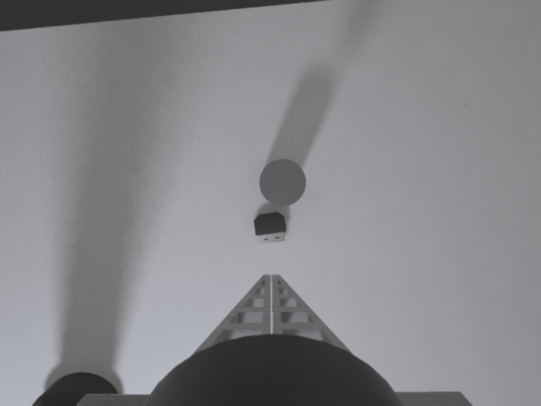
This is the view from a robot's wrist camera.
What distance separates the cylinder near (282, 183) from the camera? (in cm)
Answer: 16.5 cm
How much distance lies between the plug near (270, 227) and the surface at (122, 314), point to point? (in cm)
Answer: 20.4 cm
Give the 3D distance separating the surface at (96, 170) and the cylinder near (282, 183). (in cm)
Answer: 20.7 cm
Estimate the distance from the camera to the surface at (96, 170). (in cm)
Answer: 21.3 cm
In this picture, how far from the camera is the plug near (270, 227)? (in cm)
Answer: 21.9 cm
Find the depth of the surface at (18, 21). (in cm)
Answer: 84.3 cm
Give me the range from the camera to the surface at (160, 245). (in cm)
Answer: 22.5 cm
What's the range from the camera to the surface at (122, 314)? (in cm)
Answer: 23.1 cm
